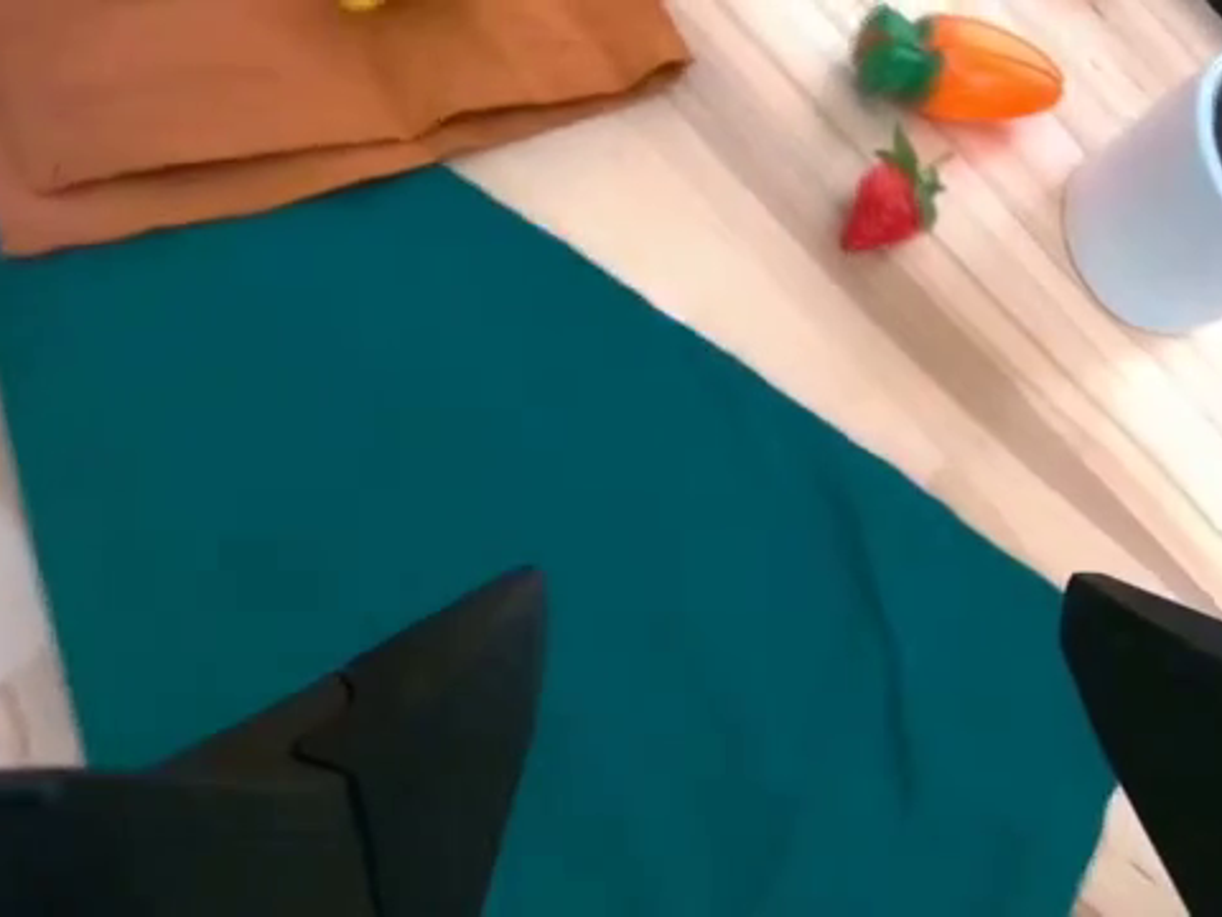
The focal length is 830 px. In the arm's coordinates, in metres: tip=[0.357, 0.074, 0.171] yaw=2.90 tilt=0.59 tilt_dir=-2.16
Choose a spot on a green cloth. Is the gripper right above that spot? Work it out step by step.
Green cloth: at (350, 403)
Going straight down, the gripper lands at: (634, 616)
Offset right in the image ≈ -0.093 m
Offset up in the image ≈ 0.066 m
Image right, in the arm's axes = (cos(yaw), sin(yaw)) = (cos(2.90), sin(2.90)) = (-0.971, 0.239)
Image up, in the arm's axes = (-sin(yaw), cos(yaw)) = (-0.239, -0.971)
Move = offset right × image right + offset up × image up = -0.093 × (-0.971, 0.239) + 0.066 × (-0.239, -0.971) = (0.075, -0.086) m
Target = tip + move = (0.357, 0.074) + (0.075, -0.086) = (0.432, -0.012) m
Distance to move = √(0.075² + (-0.086)²) = 0.114 m
Lined up (within 0.02 m)? 0.114 ≥ 0.02, so no
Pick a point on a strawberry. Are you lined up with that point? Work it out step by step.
Strawberry: at (892, 212)
Going straight down, the gripper lands at: (634, 616)
Offset right in the image ≈ 0.092 m
Offset up in the image ≈ 0.150 m
Image right, in the arm's axes = (cos(yaw), sin(yaw)) = (cos(2.90), sin(2.90)) = (-0.971, 0.239)
Image up, in the arm's axes = (-sin(yaw), cos(yaw)) = (-0.239, -0.971)
Move = offset right × image right + offset up × image up = 0.092 × (-0.971, 0.239) + 0.150 × (-0.239, -0.971) = (-0.125, -0.124) m
Target = tip + move = (0.357, 0.074) + (-0.125, -0.124) = (0.232, -0.050) m
Distance to move = √((-0.125)² + (-0.124)²) = 0.176 m
Lined up (within 0.02 m)? 0.176 ≥ 0.02, so no
